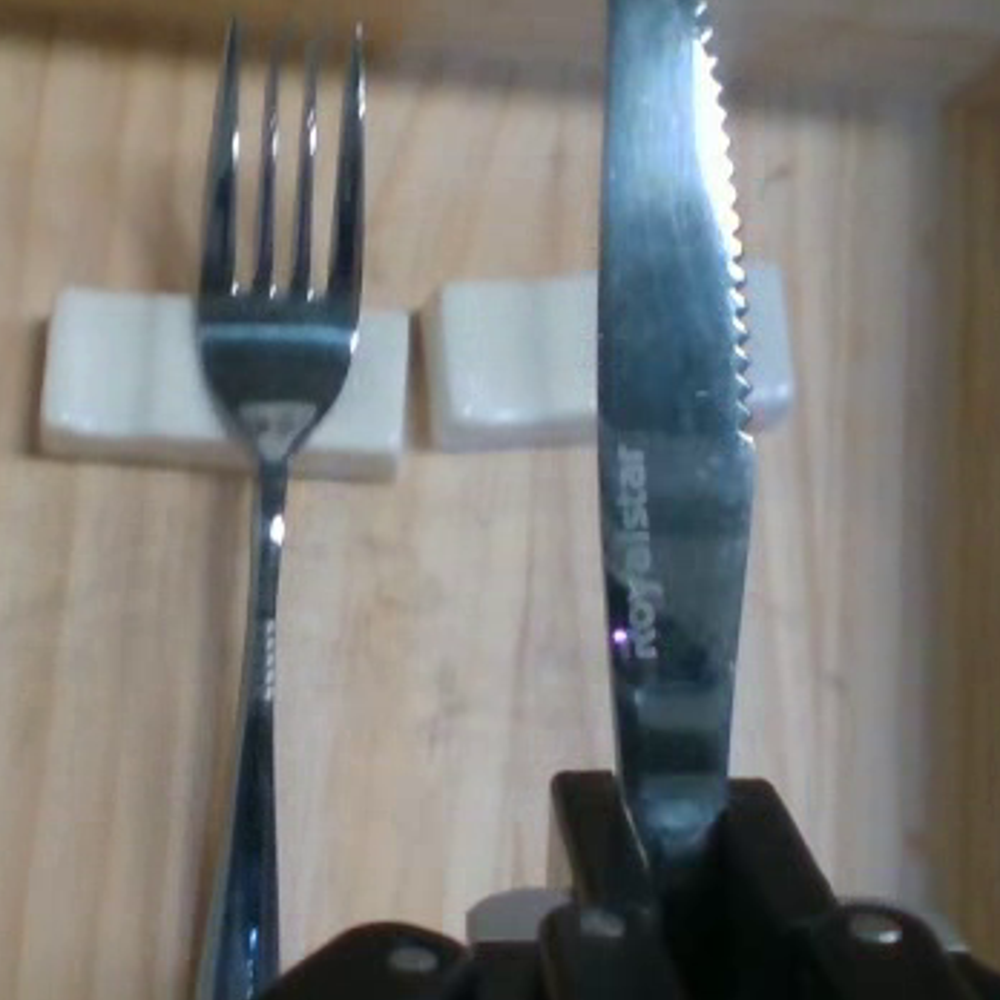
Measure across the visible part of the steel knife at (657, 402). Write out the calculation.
Real size ≈ 1.5 cm
Edges: (599, 402), (748, 402)
Size in the image = 748 − 599 = 149 px
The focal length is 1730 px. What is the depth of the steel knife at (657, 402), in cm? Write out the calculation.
Distance = focal length × real size / size in the image = 1730 × 1.5 / 149 = 17.4 cm
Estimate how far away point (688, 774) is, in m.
0.175
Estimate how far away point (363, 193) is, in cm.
35.4
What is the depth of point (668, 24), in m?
0.171
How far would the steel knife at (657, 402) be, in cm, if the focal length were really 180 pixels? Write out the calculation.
Distance = focal length × real size / size in the image = 180 × 1.5 / 149 = 1.8 cm
